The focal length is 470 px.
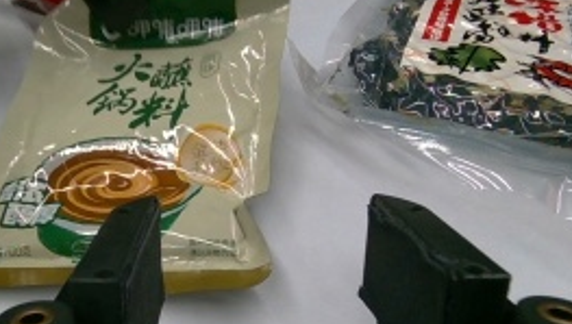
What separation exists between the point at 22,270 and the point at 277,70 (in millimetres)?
132

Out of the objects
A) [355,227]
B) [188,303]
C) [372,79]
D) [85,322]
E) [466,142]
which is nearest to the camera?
[85,322]

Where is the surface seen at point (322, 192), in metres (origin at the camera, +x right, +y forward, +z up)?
(0.015, 0.202, -0.013)

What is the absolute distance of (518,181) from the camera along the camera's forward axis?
0.686ft

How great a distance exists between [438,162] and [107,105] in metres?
0.150

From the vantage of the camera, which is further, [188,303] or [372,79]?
[372,79]

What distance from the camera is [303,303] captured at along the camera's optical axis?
16.1 cm

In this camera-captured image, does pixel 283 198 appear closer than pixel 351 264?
No

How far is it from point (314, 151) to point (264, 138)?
35mm

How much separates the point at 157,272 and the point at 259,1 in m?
0.165

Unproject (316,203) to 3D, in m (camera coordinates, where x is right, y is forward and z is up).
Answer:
(0.012, 0.197, -0.017)

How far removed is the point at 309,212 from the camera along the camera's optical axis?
7.61 inches

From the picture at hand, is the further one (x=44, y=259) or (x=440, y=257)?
(x=44, y=259)

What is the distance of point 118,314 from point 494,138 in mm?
187

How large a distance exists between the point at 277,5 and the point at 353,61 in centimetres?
4.9

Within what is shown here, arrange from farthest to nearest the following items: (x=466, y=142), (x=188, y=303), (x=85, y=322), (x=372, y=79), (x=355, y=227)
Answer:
(x=372, y=79)
(x=466, y=142)
(x=355, y=227)
(x=188, y=303)
(x=85, y=322)

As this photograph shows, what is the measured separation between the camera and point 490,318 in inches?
2.93

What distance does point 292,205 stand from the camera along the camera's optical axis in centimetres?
19.6

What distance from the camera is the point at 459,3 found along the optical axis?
0.300 metres

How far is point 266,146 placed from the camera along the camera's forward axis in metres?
0.192

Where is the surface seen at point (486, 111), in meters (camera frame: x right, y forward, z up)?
(0.087, 0.223, 0.021)

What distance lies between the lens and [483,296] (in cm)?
7.3

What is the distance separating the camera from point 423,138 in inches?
8.77
